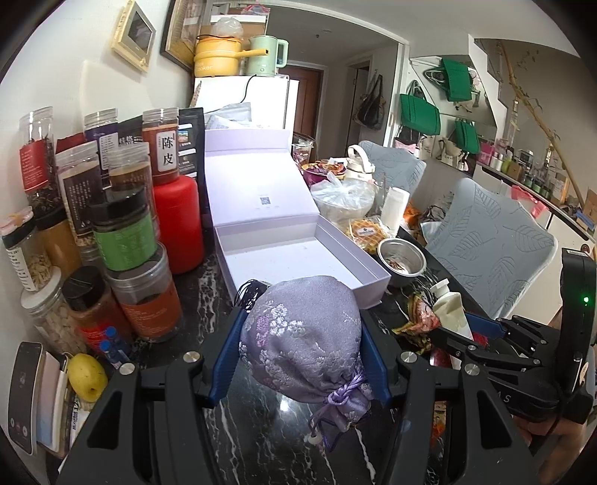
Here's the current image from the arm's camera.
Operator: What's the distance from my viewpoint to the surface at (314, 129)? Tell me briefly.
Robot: 143.3 inches, roughly.
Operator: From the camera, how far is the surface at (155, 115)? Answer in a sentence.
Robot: Its depth is about 9.3 inches.
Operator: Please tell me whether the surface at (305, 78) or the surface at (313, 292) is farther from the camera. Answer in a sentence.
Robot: It's the surface at (305, 78).
